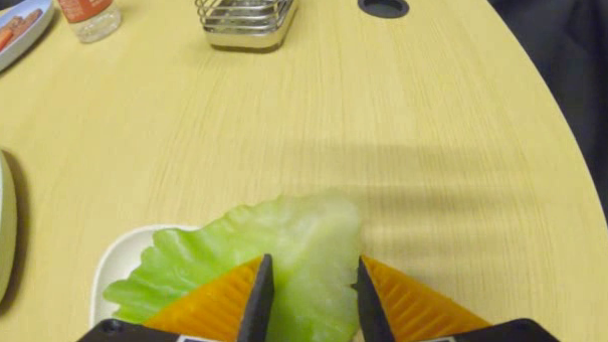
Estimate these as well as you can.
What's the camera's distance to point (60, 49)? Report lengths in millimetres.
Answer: From the viewpoint of this photo, point (60, 49) is 291 millimetres away.
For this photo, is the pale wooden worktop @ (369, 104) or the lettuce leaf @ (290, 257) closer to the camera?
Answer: Of the pale wooden worktop @ (369, 104) and the lettuce leaf @ (290, 257), the camera is closer to the lettuce leaf.
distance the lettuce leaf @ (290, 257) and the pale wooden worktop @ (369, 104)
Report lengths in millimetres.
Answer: As the crow flies, the lettuce leaf @ (290, 257) to the pale wooden worktop @ (369, 104) is 140 millimetres.
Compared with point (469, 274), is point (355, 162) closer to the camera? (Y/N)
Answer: N.
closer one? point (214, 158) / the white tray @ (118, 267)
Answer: Depth-wise, of point (214, 158) and the white tray @ (118, 267), the nearer is the white tray @ (118, 267).
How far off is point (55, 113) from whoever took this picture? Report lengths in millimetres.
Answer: The picture puts point (55, 113) at a depth of 242 millimetres.
